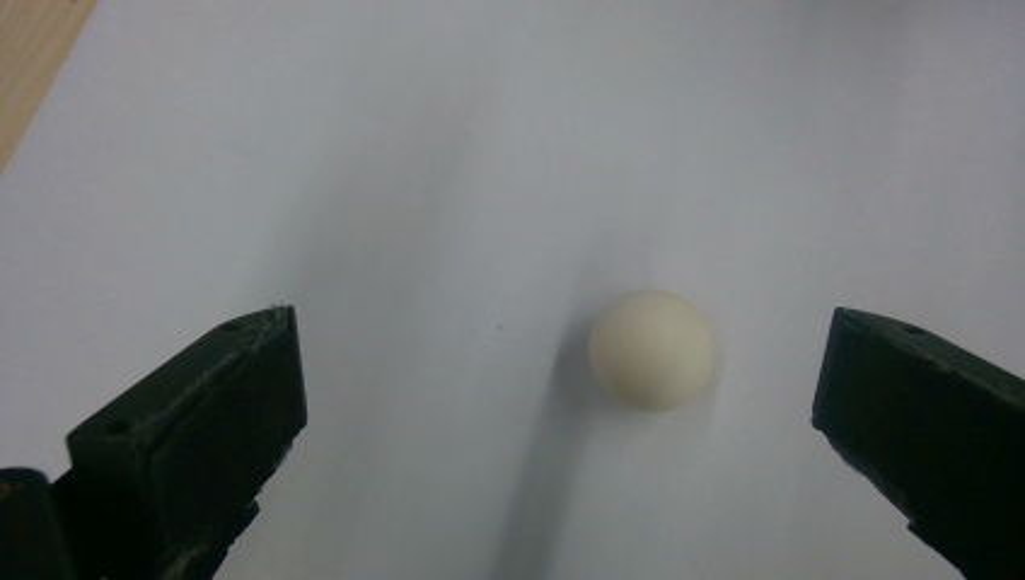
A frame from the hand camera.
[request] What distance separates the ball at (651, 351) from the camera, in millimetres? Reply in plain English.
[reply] The ball at (651, 351) lies at roughly 160 mm from the camera.
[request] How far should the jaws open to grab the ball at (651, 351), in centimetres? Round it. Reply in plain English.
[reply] The ball at (651, 351) is approximately 4 cm in width.
